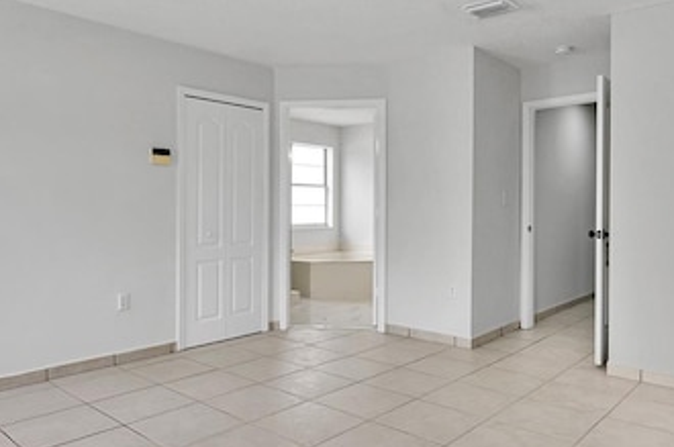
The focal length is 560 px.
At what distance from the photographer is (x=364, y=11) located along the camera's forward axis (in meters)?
3.87

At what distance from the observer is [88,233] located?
4089 mm

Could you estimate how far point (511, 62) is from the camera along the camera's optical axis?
16.9ft

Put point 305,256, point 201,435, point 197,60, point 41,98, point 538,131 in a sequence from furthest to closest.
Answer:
1. point 305,256
2. point 538,131
3. point 197,60
4. point 41,98
5. point 201,435

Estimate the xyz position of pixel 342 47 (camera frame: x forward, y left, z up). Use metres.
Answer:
(4.78, -0.05, 1.48)

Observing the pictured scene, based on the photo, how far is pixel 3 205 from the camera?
3651 millimetres

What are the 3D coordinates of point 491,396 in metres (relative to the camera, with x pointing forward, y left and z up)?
(3.45, -0.97, -1.10)

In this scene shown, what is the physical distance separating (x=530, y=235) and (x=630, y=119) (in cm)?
180

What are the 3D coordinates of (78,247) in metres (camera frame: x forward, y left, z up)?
(4.03, 1.86, -0.18)

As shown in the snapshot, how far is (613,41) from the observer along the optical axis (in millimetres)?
3867

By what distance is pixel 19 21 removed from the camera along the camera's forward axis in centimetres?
373

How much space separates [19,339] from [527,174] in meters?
4.48

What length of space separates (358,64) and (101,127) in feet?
7.86

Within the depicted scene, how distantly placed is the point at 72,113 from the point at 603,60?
4.26m

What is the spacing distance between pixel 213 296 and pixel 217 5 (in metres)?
2.41

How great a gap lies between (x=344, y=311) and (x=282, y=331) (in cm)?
134

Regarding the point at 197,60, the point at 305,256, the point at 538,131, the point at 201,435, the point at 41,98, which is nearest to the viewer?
the point at 201,435

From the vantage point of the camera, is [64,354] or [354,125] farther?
[354,125]

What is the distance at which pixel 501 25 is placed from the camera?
413cm

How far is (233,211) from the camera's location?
5061 mm

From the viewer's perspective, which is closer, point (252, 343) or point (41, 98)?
point (41, 98)

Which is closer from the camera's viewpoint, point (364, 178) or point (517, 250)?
point (517, 250)

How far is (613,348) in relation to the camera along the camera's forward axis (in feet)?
12.6
